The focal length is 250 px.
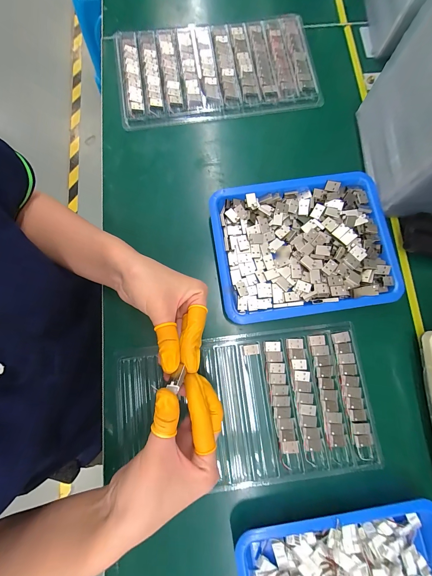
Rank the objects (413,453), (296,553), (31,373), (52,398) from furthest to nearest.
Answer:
(413,453)
(296,553)
(52,398)
(31,373)

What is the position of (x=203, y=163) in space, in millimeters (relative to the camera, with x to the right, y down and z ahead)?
(-18, -180, 358)

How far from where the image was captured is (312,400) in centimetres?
28.8

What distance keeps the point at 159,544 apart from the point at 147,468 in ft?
0.514

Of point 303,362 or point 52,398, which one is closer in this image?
point 52,398

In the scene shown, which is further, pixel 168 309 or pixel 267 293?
pixel 267 293

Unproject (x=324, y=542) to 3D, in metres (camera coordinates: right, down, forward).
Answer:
(0.111, 0.258, 0.252)

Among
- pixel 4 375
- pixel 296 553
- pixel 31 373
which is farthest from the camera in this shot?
pixel 296 553

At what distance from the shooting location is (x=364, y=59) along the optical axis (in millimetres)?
397

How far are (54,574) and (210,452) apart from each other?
143 millimetres

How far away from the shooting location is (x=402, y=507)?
25.5 cm

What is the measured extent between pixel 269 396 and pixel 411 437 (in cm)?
17.4

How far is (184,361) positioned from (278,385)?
5.53 inches

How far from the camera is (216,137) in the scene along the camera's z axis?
36.6 centimetres

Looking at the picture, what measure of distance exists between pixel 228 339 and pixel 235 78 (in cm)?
38.6

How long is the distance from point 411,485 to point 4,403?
396 mm

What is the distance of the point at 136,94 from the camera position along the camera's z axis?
0.367 metres

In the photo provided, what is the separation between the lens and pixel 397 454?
0.941 feet

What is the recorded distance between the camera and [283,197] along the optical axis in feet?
1.076

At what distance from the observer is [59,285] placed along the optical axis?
10.07 inches

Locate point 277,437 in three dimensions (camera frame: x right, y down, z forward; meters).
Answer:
(0.069, 0.170, 0.280)

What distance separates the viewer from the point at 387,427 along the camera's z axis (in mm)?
305

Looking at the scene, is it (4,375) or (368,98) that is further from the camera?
(368,98)
